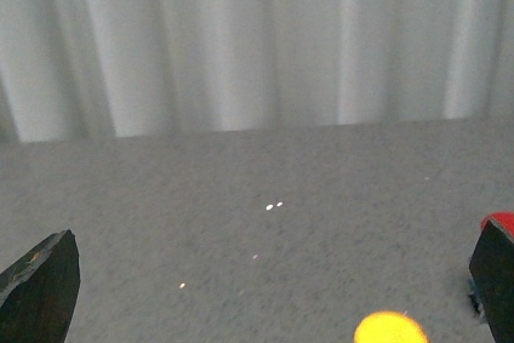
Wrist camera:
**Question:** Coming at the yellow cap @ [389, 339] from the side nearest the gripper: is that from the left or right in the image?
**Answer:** left

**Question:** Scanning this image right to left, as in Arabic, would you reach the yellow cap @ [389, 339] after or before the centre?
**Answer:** before

